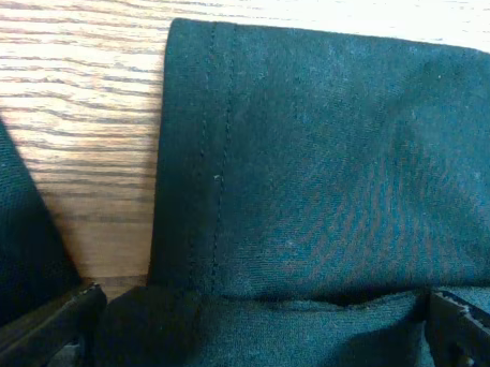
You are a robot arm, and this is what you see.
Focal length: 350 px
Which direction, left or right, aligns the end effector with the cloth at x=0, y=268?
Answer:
left
